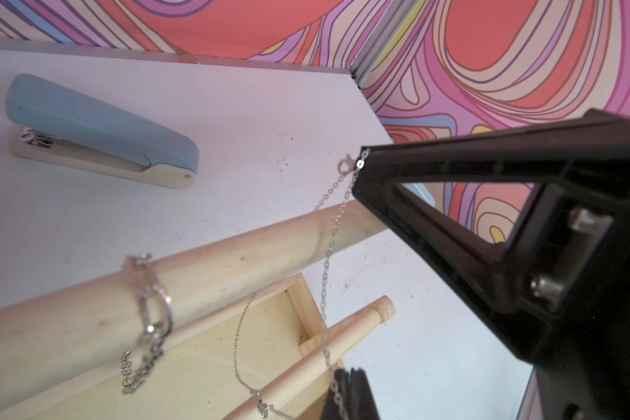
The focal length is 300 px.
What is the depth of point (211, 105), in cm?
42.9
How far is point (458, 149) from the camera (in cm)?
9.5
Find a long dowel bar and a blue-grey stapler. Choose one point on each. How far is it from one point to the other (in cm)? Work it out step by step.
Long dowel bar: pixel (58, 340), depth ~ 5.9 cm
Blue-grey stapler: pixel (82, 133), depth ~ 26.6 cm
Gap in the image plane ~ 20.4 cm
Depth gap = 26.6 - 5.9 = 20.7 cm
Total distance = sqrt(gap in the image plane**2 + depth gap**2) = sqrt(20.4**2 + 20.7**2) = 29.1 cm
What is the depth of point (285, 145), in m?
0.477
